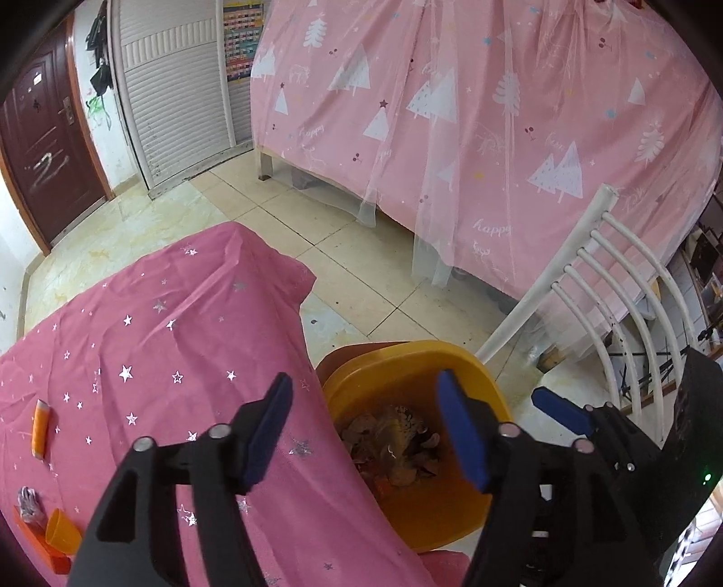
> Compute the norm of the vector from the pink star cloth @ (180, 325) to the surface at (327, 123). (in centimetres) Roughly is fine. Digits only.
120
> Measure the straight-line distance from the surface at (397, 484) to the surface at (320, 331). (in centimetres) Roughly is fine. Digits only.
72
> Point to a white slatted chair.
(560, 259)
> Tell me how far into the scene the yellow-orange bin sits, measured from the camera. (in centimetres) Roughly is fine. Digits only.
31
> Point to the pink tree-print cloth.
(497, 113)
